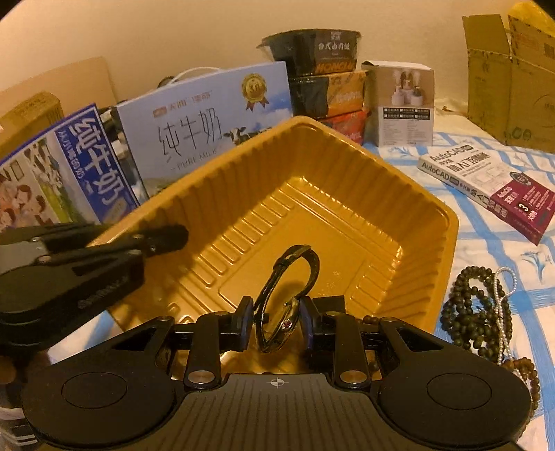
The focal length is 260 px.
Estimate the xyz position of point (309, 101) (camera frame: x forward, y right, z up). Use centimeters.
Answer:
(42.1, 6.0, 25.1)

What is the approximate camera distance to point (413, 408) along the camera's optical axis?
0.137ft

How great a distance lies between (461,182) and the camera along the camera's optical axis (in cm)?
33.9

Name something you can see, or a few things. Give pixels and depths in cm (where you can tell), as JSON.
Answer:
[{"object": "pearl string", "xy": [503, 295]}, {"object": "yellow ribbed plastic tray", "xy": [434, 208], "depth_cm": 24.1}, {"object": "book", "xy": [493, 187], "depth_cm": 30.5}, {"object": "wristwatch", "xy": [288, 288], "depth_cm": 22.5}]

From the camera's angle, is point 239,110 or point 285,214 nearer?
point 285,214

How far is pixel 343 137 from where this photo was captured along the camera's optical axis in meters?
0.270

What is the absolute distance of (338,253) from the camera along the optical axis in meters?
0.257

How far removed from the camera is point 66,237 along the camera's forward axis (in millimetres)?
129

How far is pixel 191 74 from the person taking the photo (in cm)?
33.6

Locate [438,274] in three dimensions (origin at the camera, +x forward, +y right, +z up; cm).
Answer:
(18.4, 13.4, -2.9)

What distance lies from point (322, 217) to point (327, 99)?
0.912 feet

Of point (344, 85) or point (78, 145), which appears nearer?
point (78, 145)

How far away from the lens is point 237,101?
1.136 ft

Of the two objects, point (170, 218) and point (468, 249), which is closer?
point (170, 218)

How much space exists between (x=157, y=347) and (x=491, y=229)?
1.280 ft

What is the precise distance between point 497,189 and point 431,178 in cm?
12.5

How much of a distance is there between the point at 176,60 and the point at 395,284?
127.3 cm

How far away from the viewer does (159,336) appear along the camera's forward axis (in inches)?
2.93
